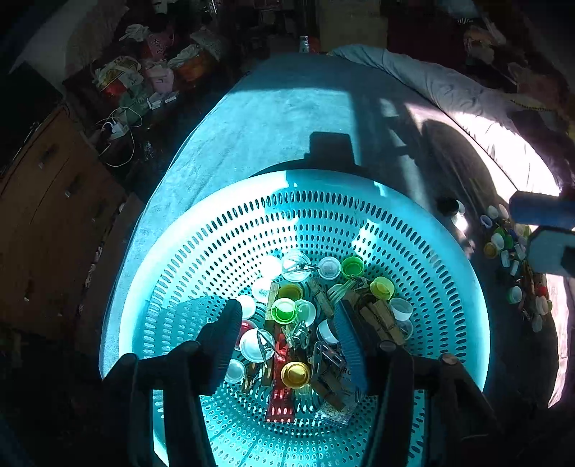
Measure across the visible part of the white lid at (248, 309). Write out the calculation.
Physical size: about 2.9 cm
Opposite edges: (243, 295), (251, 317)
Size in the image = sqrt((251 - 243)^2 + (317 - 295)^2) = 23 px
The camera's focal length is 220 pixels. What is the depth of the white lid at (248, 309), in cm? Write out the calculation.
Distance from the camera = focal length * physical size / size in the image = 220 * 2.9 / 23 = 27.7 cm
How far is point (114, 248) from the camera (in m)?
0.784
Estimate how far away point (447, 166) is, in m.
0.377
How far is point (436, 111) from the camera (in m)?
0.491
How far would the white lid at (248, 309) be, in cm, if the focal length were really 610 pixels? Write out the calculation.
Distance from the camera = focal length * physical size / size in the image = 610 * 2.9 / 23 = 76.9 cm
